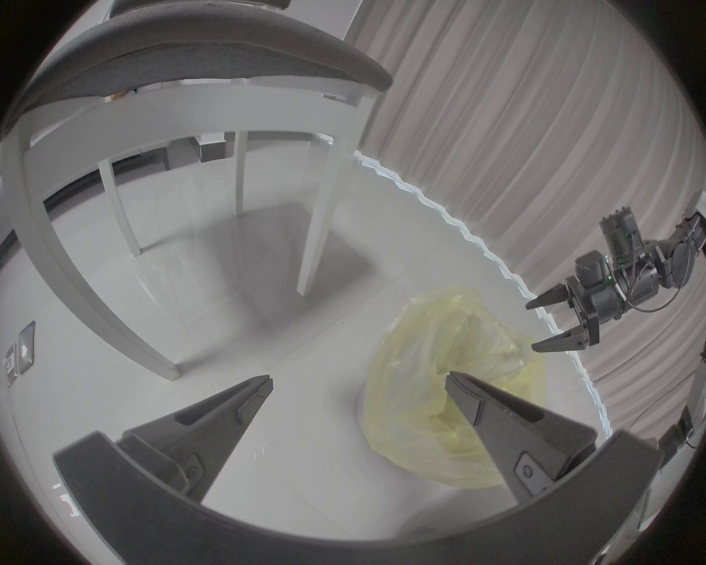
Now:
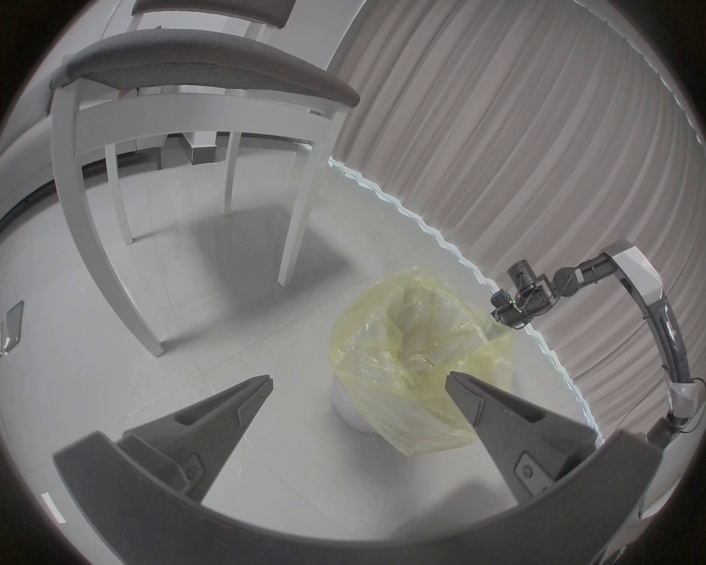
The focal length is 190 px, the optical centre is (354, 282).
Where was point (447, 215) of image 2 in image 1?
[473, 205]
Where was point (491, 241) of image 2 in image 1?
[518, 235]
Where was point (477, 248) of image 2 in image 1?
[504, 241]
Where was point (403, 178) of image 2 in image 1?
[424, 166]
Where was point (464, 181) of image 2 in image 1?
[490, 169]
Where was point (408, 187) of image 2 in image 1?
[430, 176]
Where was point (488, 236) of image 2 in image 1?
[516, 229]
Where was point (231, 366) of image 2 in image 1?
hidden
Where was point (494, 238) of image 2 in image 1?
[522, 232]
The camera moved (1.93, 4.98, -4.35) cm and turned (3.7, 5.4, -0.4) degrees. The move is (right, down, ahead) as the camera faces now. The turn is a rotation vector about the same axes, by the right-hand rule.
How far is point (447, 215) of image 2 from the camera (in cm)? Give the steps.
Match in image 1: (473, 205)
Lens distortion: too large to triangulate
Depth ≈ 124.6 cm
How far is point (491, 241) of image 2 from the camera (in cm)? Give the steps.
Match in image 1: (518, 235)
Lens distortion: too large to triangulate
Depth ≈ 110.1 cm
